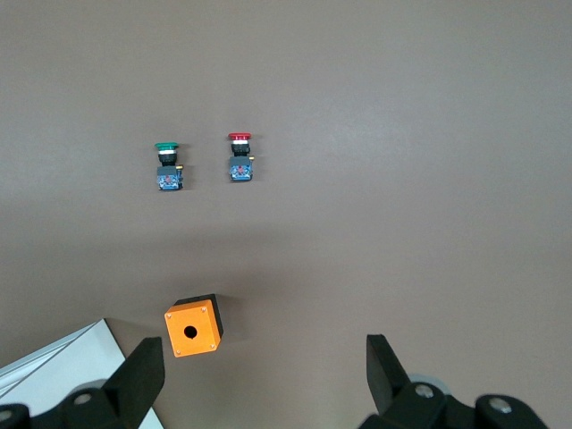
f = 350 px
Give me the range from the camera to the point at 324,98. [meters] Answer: Its depth is about 0.581 m.
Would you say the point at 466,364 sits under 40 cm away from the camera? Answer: No
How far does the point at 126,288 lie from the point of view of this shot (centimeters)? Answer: That's 62.7 cm.
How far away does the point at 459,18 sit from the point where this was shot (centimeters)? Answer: Approximately 56.1 cm.
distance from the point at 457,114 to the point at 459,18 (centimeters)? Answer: It comes to 15.4 cm.
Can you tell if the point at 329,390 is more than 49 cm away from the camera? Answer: Yes
